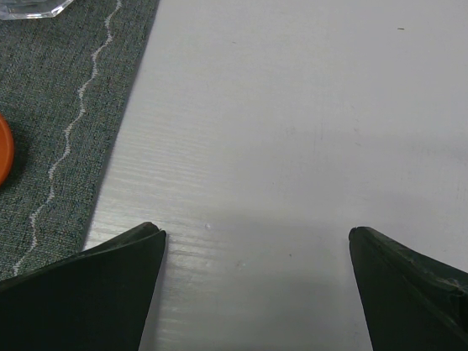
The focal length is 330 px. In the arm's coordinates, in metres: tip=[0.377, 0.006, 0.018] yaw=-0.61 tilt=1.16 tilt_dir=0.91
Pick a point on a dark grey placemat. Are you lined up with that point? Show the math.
Dark grey placemat: at (67, 58)
Where the gripper would land, going straight down: (252, 236)
Error right in the image ≈ -0.099 m
Error up in the image ≈ 0.091 m
Image right, in the arm's axes = (cos(yaw), sin(yaw)) = (cos(-0.61), sin(-0.61)) = (0.820, -0.573)
Image up, in the arm's axes = (-sin(yaw), cos(yaw)) = (0.573, 0.820)
Move = error right · image right + error up · image up = -0.099 · (0.820, -0.573) + 0.091 · (0.573, 0.820) = (-0.029, 0.131) m
Goal = tip + move = (0.377, 0.006) + (-0.029, 0.131) = (0.348, 0.137) m
Length of the move = √((-0.029)² + 0.131²) = 0.134 m
Lined up (within 0.02 m)? 0.134 ≥ 0.02, so no
